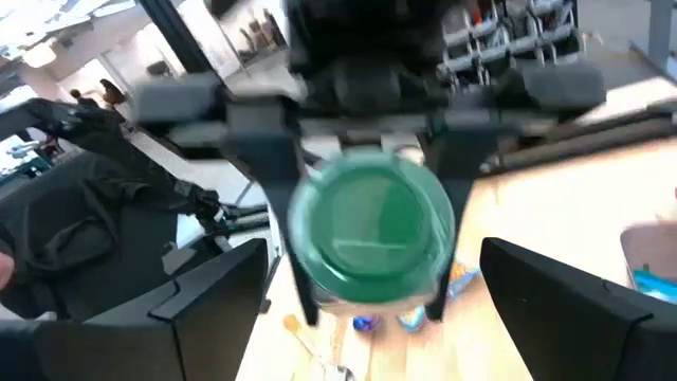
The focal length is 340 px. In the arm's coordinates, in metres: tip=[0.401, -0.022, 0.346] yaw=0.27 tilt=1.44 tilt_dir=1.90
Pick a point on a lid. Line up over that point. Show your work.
Lid: pixel (370, 221)
Going straight down, the gripper lands at: (373, 250)
Gap right in the image ≈ 0.004 m
Gap up in the image ≈ -0.007 m (measured parallel to the ground, though from here the point appears above the landing spot)
Image right, in the arm's axes = (cos(yaw), sin(yaw)) = (cos(0.27), sin(0.27)) = (0.964, 0.267)
Image up, in the arm's axes = (-sin(yaw), cos(yaw)) = (-0.267, 0.964)
Move = gap right * image right + gap up * image up = 0.004 * (0.964, 0.267) + (-0.007) * (-0.267, 0.964) = (0.006, -0.006) m
Goal = tip + move = (0.401, -0.022) + (0.006, -0.006) = (0.407, -0.028) m
Distance to move = sqrt(0.006^2 + (-0.006)^2) = 0.008 m
Lined up already (within 0.02 m)? 0.008 < 0.02, so yes
